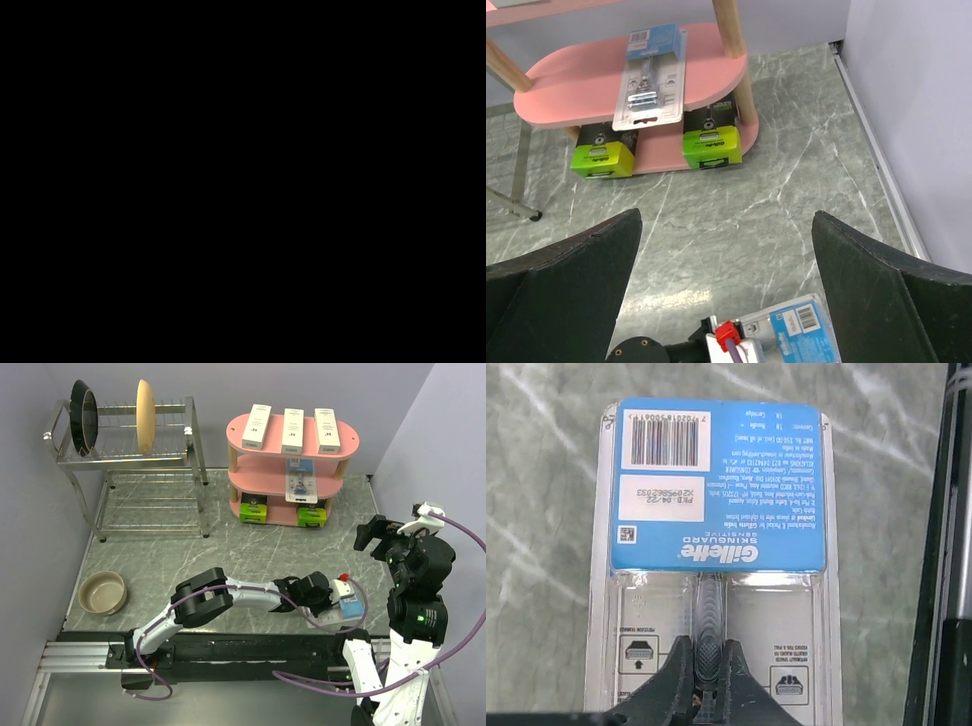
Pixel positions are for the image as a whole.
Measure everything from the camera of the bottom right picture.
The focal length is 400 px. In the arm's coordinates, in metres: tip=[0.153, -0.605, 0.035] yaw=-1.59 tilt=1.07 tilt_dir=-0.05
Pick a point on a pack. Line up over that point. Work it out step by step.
Pack: at (717, 510)
Where the gripper would land: (714, 651)
Error right in the picture ≈ 0.000 m
Error up in the picture ≈ 0.050 m
Picture right, in the arm's axes = (cos(yaw), sin(yaw)) = (cos(-1.59), sin(-1.59)) = (-0.019, -1.000)
Picture up, in the arm's axes = (-sin(yaw), cos(yaw)) = (1.000, -0.019)
Move = error right × picture right + error up × picture up = 0.000 × (-0.019, -1.000) + 0.050 × (1.000, -0.019) = (0.050, -0.001) m
New position = tip + move = (0.153, -0.605) + (0.050, -0.001) = (0.203, -0.606) m
Length of the move = √(0.050² + (-0.001)²) = 0.050 m
Lined up already (within 0.02 m)? 0.050 ≥ 0.02, so no
